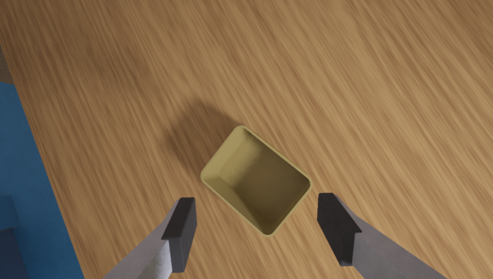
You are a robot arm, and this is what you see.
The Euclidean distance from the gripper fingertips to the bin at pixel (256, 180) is 17.1 cm.
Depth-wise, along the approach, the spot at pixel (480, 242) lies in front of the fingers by 8.9 cm.
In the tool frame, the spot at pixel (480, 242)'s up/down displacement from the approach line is 9.7 cm down.
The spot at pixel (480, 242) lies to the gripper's right.
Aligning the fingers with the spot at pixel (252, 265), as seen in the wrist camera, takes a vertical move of 15.7 cm down.
